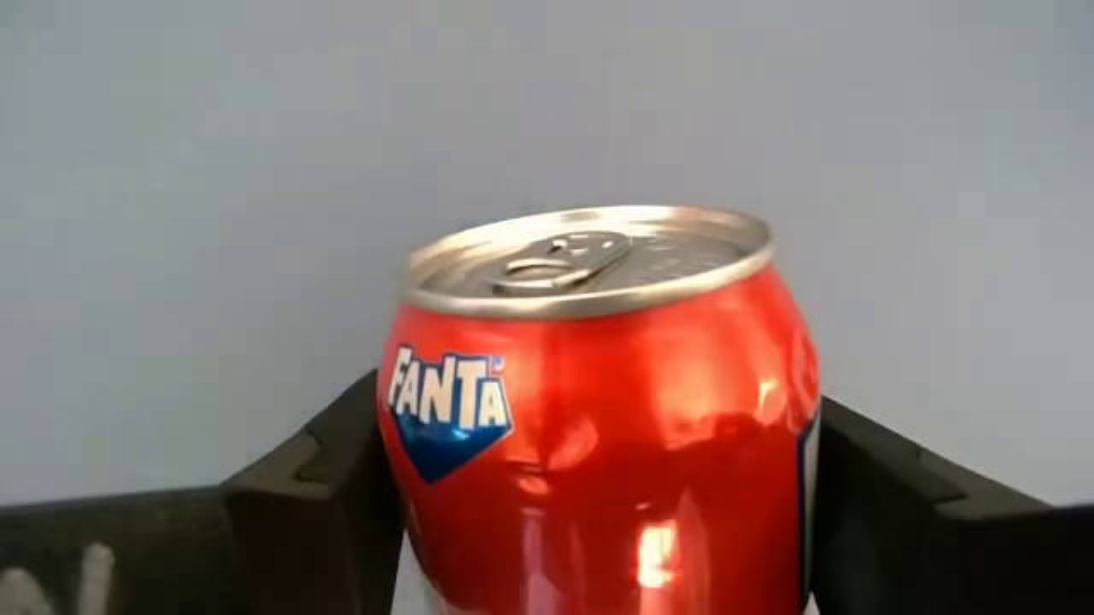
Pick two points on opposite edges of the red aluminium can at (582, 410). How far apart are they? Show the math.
Real size: about 6.4 cm
Opposite edges: (380, 410), (816, 410)
Size in pixels = 816 - 380 = 436 px
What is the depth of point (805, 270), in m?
0.183
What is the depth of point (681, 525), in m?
0.068
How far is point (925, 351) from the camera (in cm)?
19.1
